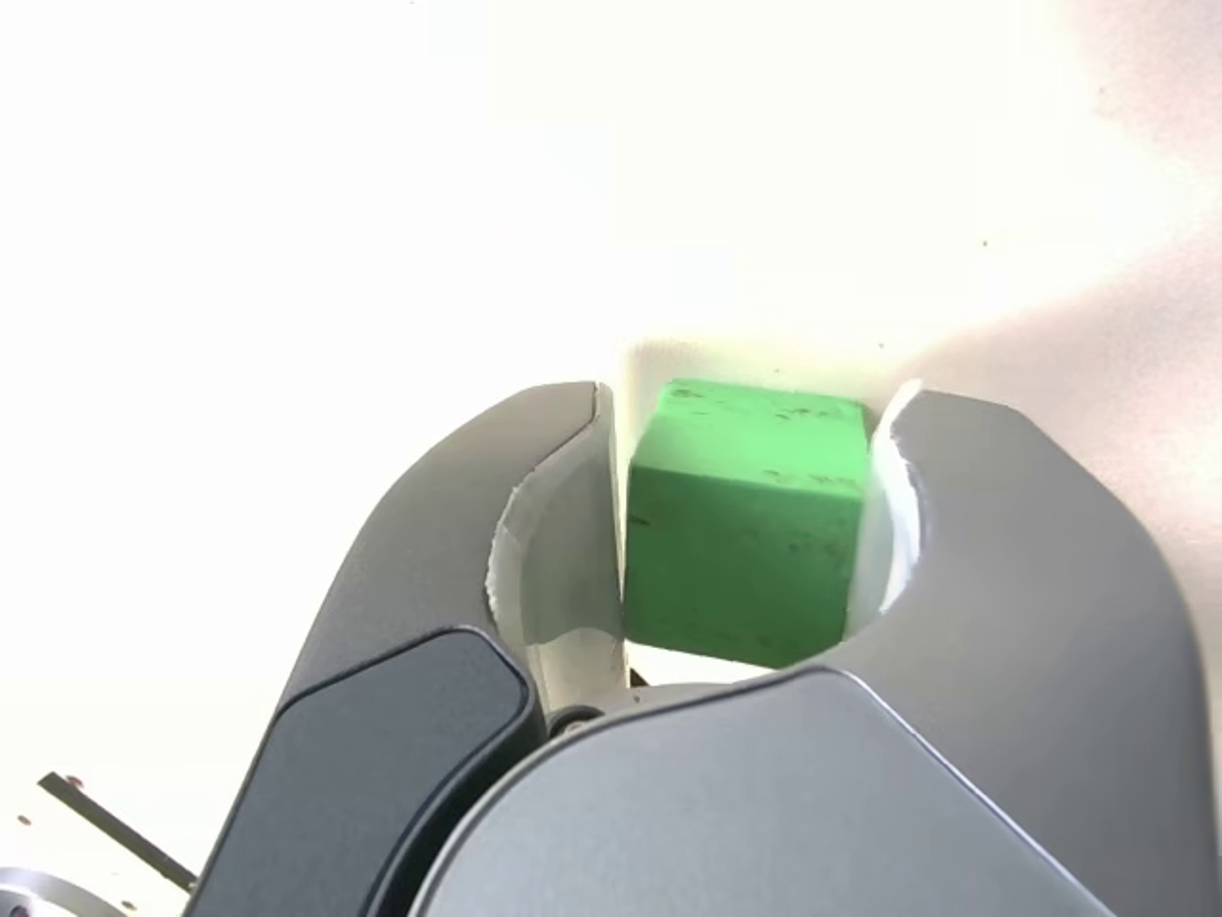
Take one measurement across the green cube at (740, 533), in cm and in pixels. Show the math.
Physical size ≈ 5.2 cm
Edges: (724, 657), (760, 388)
Size in pixels = √((760 − 724)² + (657 − 388)²) = 271 px
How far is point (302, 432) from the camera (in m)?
0.190
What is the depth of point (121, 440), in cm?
20.8
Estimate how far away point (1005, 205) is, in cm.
12.7
